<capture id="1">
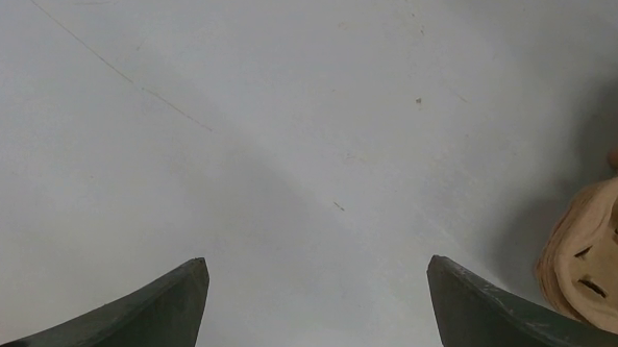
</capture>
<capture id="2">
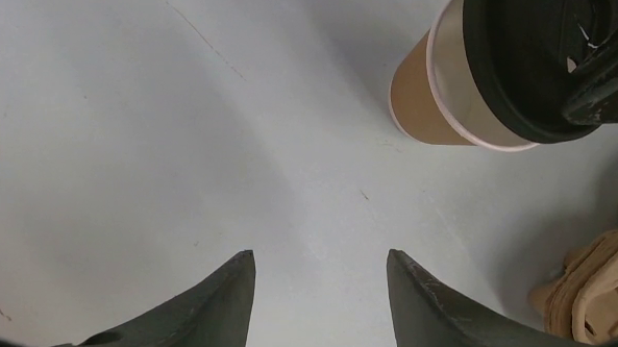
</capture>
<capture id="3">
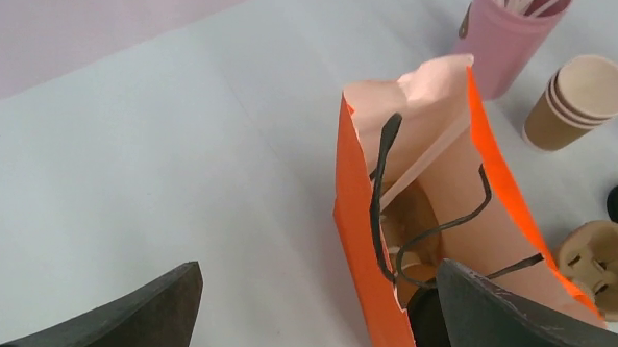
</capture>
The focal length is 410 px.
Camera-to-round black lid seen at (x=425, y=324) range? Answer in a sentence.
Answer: The round black lid seen at (x=425, y=324) has a depth from the camera of 394 mm.
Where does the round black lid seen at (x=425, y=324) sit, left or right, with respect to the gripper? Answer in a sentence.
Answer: In the photo, the round black lid seen at (x=425, y=324) is found to the right of the gripper.
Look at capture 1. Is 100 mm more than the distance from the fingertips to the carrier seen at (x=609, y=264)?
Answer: Nope
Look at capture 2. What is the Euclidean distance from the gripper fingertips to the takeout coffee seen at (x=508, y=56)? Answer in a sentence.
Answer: The distance from the fingertips to the takeout coffee seen at (x=508, y=56) is 104 mm.
